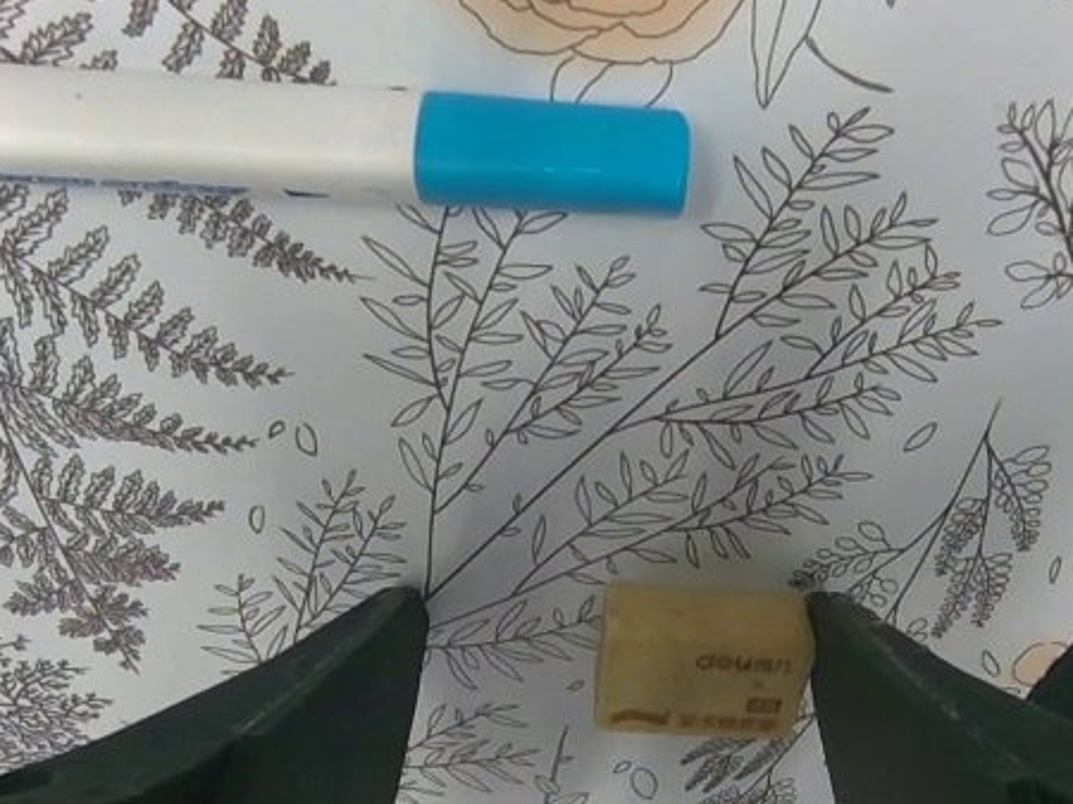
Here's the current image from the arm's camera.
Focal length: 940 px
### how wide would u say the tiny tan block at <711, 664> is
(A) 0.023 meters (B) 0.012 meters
A

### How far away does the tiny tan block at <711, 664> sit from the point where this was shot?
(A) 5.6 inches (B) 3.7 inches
A

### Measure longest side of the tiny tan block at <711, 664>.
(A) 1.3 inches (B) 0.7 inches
A

